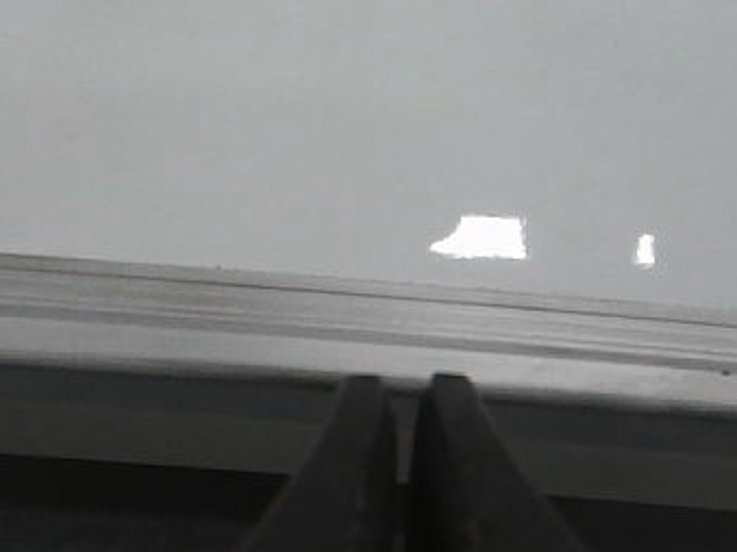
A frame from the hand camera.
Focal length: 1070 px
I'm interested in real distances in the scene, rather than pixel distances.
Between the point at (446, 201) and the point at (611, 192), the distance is 3.2 centimetres.
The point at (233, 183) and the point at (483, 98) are 5.0 centimetres apart.
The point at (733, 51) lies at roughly 20.0 centimetres from the camera.
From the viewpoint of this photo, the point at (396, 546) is 9.2 centimetres away.
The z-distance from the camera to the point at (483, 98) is 20.0 centimetres.
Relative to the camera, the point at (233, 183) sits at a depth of 20.1 centimetres.
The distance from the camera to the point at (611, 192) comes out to 20.2 centimetres.
